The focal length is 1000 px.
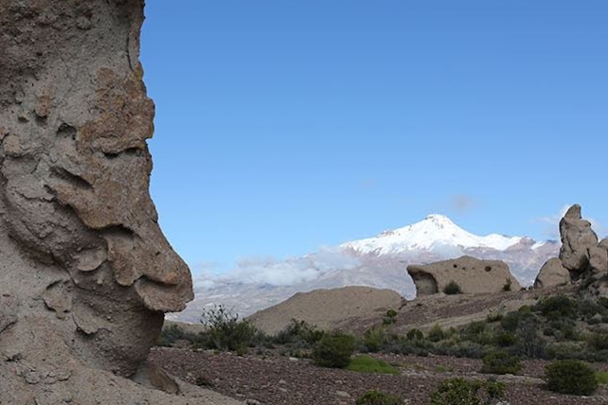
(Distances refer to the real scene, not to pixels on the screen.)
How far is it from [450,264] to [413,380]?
36370 millimetres

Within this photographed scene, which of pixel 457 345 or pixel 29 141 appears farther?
pixel 457 345

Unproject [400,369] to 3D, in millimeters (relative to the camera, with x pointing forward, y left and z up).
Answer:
(19407, -1789, -3162)

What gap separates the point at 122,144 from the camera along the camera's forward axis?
446 inches

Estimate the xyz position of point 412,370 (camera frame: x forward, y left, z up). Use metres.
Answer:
(19.74, -2.05, -3.23)

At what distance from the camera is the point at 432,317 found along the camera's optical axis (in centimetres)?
4496

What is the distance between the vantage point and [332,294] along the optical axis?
51.6m

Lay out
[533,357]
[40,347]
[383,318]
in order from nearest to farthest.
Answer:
[40,347] < [533,357] < [383,318]

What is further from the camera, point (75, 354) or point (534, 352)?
point (534, 352)

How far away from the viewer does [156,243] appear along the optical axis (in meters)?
11.5

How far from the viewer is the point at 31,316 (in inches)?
431

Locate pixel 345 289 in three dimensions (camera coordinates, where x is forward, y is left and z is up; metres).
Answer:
(52.14, -2.05, -4.44)

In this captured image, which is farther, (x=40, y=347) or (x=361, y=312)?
(x=361, y=312)

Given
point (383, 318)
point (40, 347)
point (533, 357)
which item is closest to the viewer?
point (40, 347)

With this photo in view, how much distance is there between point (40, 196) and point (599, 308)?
103 ft

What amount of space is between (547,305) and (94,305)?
103ft

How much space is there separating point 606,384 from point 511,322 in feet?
63.1

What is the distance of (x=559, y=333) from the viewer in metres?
34.6

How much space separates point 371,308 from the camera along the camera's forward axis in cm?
4985

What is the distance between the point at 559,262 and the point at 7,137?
41.9 meters

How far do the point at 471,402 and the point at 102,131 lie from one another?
5.20 metres

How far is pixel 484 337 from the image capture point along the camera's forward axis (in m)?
33.7

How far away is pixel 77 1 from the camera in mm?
11155
